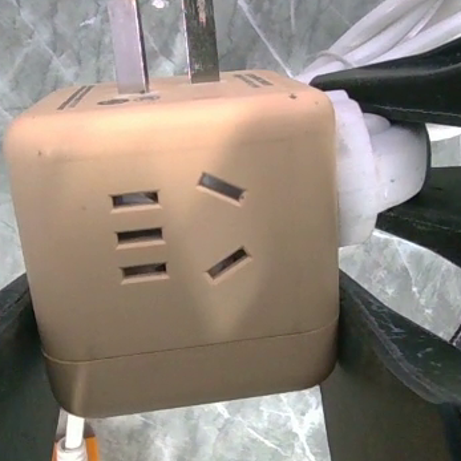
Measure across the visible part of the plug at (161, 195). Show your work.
Real size ≈ 5.4 cm
Edge pixels: (17, 219), (334, 168)
Apparent size = √((334 − 17)² + (219 − 168)²) = 321 px
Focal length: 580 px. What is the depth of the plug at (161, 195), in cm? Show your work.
Depth = focal length × real size ÷ apparent size = 580 × 5.4 ÷ 321 = 9.8 cm
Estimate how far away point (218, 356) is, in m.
0.106
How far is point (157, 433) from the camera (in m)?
0.280
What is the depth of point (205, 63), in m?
0.115
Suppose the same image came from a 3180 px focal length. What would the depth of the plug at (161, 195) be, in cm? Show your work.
Depth = focal length × real size ÷ apparent size = 3180 × 5.4 ÷ 321 = 53.5 cm
